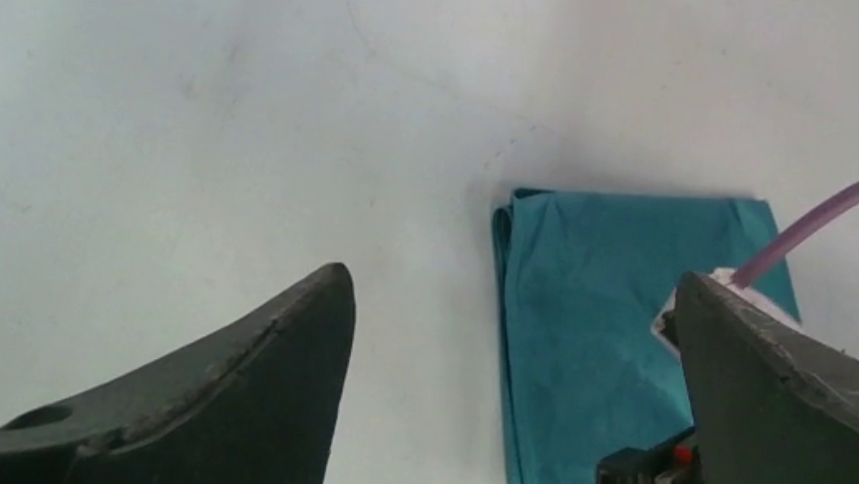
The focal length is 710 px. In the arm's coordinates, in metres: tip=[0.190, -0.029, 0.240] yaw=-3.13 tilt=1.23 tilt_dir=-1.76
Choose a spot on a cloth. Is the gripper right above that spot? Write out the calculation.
Cloth: at (594, 251)
Where the gripper would land: (275, 362)
Offset right in the image ≈ 0.191 m
Offset up in the image ≈ 0.076 m
Image right, in the arm's axes = (cos(yaw), sin(yaw)) = (cos(-3.13), sin(-3.13)) = (-1.000, -0.012)
Image up, in the arm's axes = (-sin(yaw), cos(yaw)) = (0.012, -1.000)
Move = offset right * image right + offset up * image up = 0.191 * (-1.000, -0.012) + 0.076 * (0.012, -1.000) = (-0.190, -0.078) m
Goal = tip + move = (0.190, -0.029) + (-0.190, -0.078) = (0.000, -0.107) m
Length of the move = sqrt((-0.190)^2 + (-0.078)^2) = 0.205 m
Lined up (within 0.02 m)? 0.205 >= 0.02, so no
